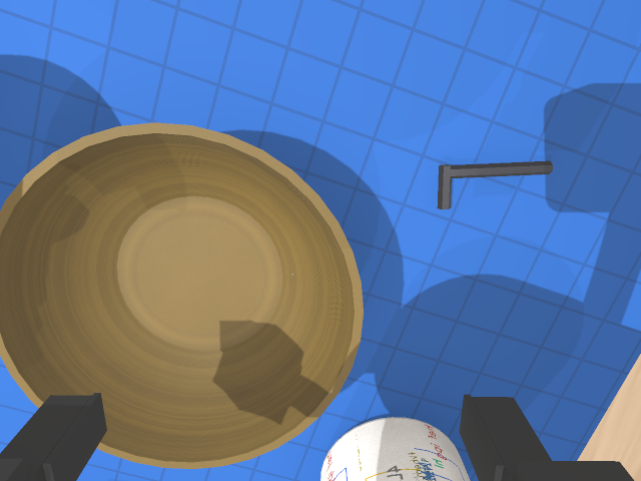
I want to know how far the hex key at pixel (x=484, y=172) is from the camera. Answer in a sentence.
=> The camera is 17.8cm from the hex key at pixel (x=484, y=172).
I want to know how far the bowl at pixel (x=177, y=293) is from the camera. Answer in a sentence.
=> The camera is 19.1cm from the bowl at pixel (x=177, y=293).
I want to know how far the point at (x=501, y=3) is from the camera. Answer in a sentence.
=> The camera is 16.6cm from the point at (x=501, y=3).
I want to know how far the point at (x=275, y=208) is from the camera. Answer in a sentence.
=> The camera is 17.2cm from the point at (x=275, y=208).
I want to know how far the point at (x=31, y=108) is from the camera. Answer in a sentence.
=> The camera is 17.3cm from the point at (x=31, y=108).
